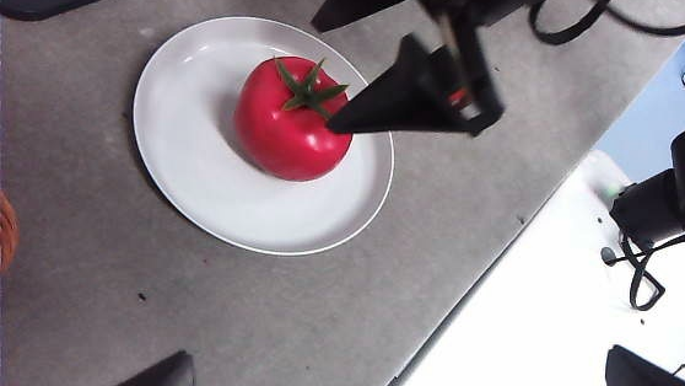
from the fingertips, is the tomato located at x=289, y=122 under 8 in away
No.
